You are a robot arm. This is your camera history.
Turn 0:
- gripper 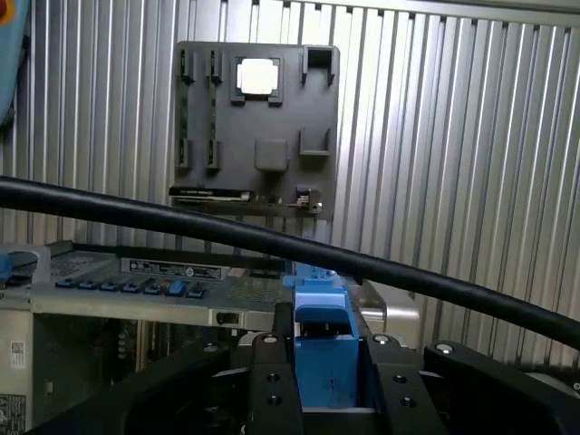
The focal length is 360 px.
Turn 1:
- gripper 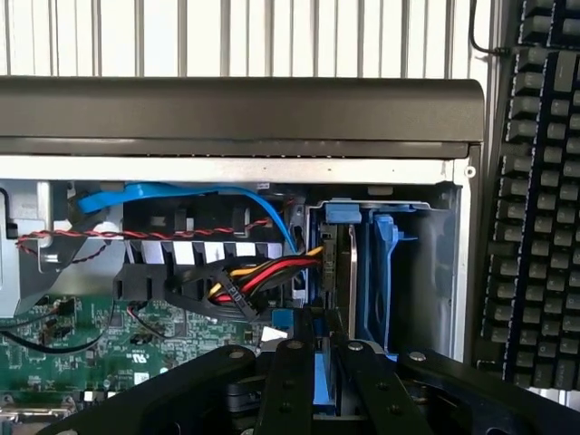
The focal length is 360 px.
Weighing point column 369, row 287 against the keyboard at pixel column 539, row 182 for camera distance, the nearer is point column 369, row 287.
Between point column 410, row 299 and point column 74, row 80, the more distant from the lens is point column 410, row 299.
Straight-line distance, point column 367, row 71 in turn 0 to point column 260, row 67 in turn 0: 13.7 centimeters.
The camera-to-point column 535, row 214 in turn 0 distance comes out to 47.0 centimeters.
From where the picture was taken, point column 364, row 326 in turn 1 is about 21.4 centimeters away.
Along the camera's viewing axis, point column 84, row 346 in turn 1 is 31.7 centimeters out.
